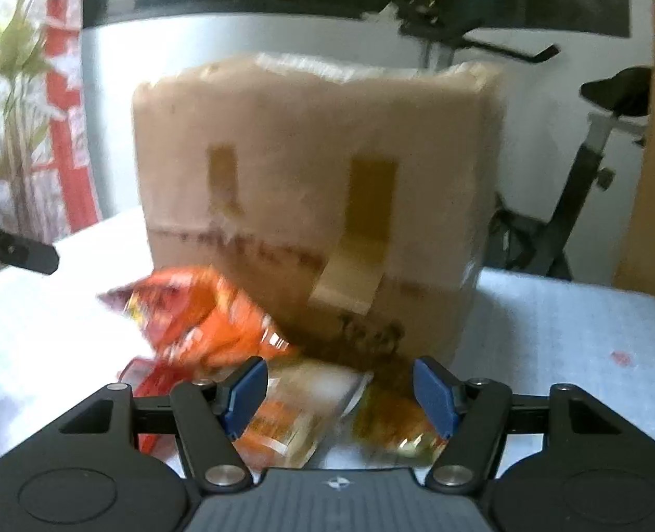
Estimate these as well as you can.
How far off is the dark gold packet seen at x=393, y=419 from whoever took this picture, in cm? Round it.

24 centimeters

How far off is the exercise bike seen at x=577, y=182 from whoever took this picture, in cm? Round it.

79 centimeters

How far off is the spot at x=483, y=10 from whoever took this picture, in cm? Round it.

128 centimeters

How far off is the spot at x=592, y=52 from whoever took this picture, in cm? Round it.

83 centimeters

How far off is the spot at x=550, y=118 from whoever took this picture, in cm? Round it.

105 centimeters

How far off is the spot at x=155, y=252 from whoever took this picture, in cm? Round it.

35 centimeters

